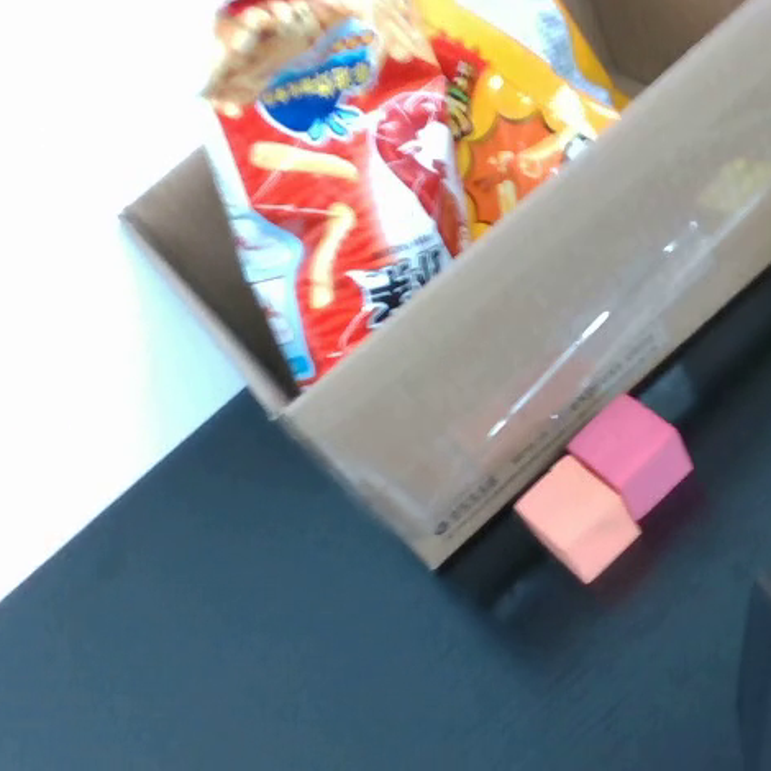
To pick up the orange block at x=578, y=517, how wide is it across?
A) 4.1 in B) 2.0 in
B

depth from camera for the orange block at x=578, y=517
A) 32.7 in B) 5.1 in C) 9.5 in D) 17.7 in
D

